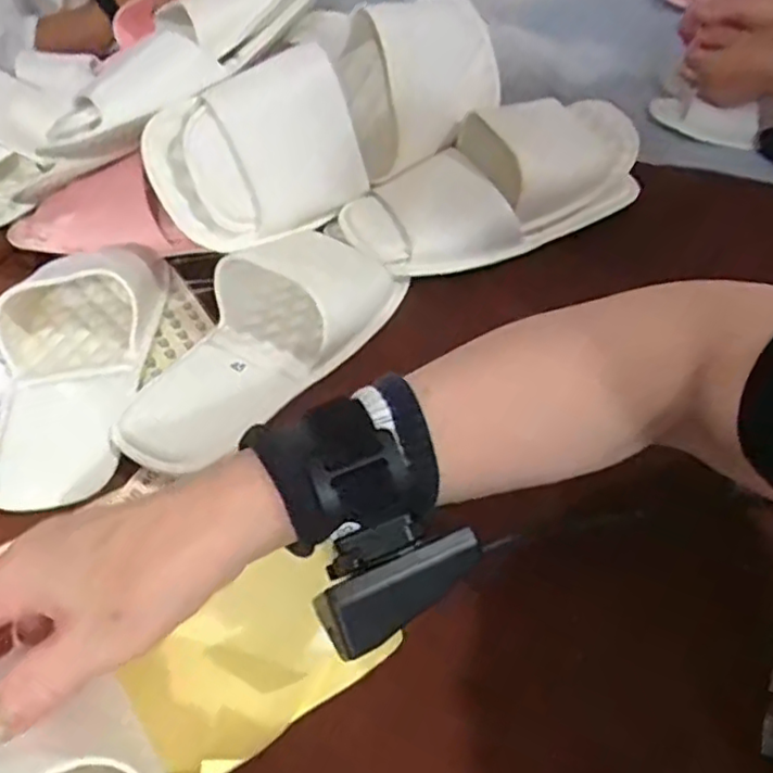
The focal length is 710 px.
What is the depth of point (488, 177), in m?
0.49
